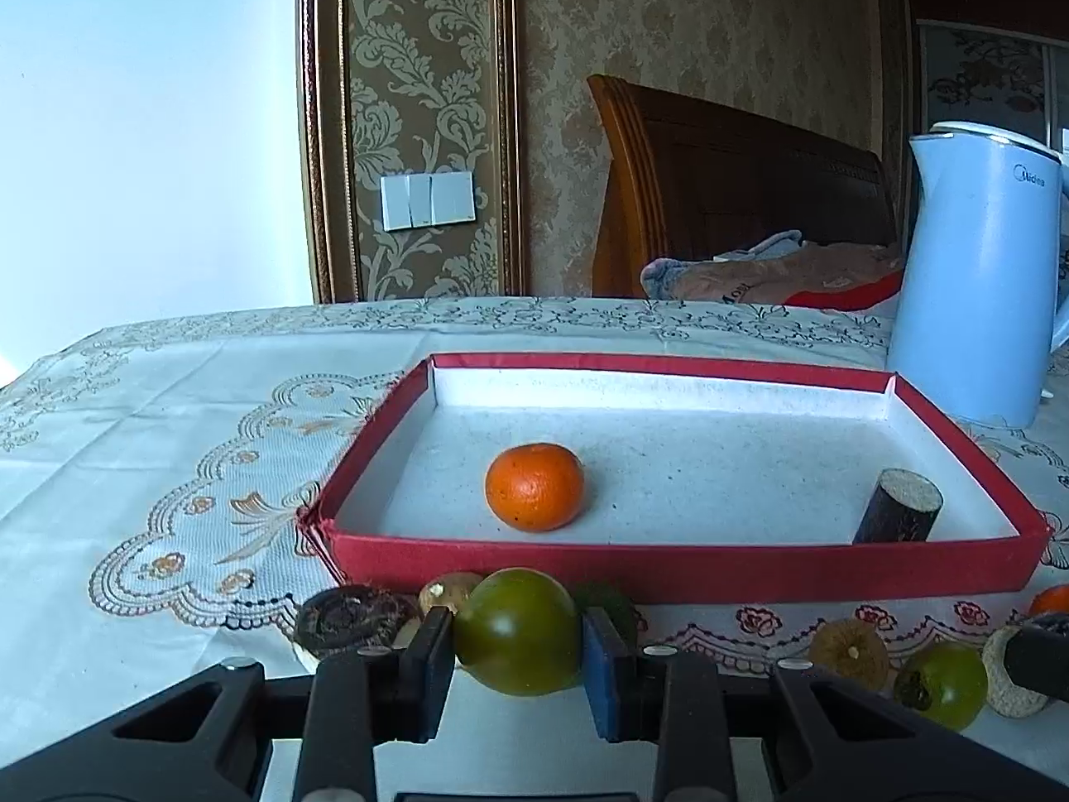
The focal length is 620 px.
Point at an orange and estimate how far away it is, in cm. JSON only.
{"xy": [534, 484], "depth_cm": 26.0}
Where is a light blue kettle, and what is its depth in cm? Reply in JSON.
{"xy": [980, 324], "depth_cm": 36.7}
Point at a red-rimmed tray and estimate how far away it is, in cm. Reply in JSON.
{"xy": [740, 473], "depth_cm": 31.8}
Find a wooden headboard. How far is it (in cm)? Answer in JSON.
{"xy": [704, 178], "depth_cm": 130.9}
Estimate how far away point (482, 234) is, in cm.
105.9
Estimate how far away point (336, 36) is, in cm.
73.9
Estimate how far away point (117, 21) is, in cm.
57.3
